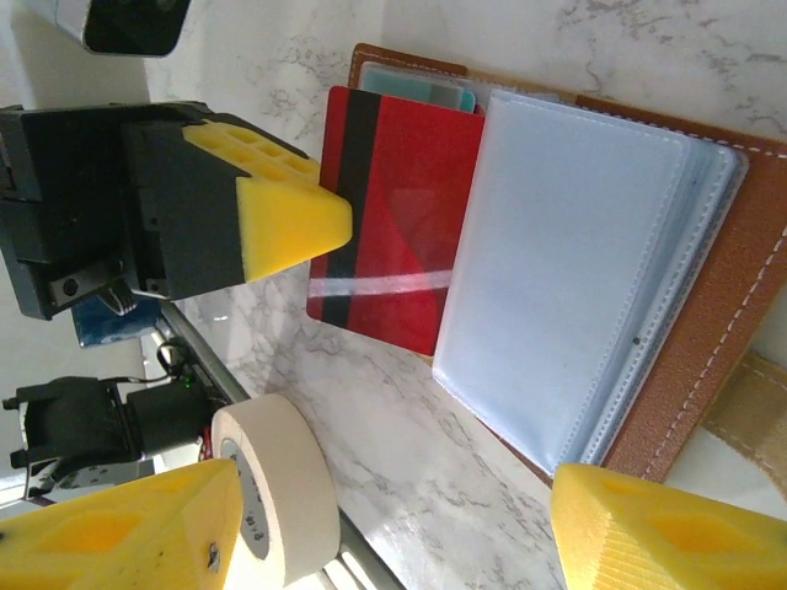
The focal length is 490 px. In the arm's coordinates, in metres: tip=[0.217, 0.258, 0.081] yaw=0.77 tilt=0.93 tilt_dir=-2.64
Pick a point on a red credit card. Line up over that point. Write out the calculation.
Red credit card: pixel (400, 156)
Spot straight below the gripper: (572, 405)
Error right in the image ≈ -0.058 m
Error up in the image ≈ 0.066 m
Image right, in the arm's axes = (cos(yaw), sin(yaw)) = (cos(0.77), sin(0.77)) = (0.718, 0.696)
Image up, in the arm's axes = (-sin(yaw), cos(yaw)) = (-0.696, 0.718)
Move = error right * image right + error up * image up = -0.058 * (0.718, 0.696) + 0.066 * (-0.696, 0.718) = (-0.088, 0.007) m
Target = tip + move = (0.217, 0.258) + (-0.088, 0.007) = (0.129, 0.265) m
Distance to move = sqrt((-0.088)^2 + 0.007^2) = 0.088 m
Lined up before the move (within 0.02 m)? 0.088 >= 0.02, so no
